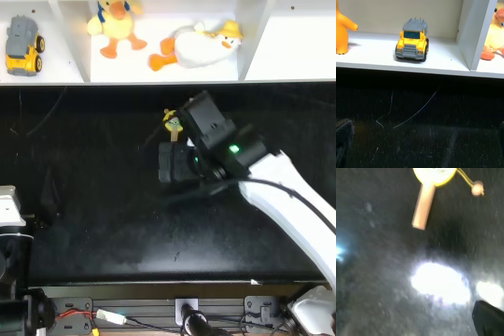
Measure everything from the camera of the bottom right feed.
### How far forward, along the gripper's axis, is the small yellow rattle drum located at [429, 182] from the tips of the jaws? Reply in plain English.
The gripper's remaining advance to be level with the small yellow rattle drum located at [429, 182] is 4.5 in.

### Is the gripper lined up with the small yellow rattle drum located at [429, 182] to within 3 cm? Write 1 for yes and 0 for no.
0

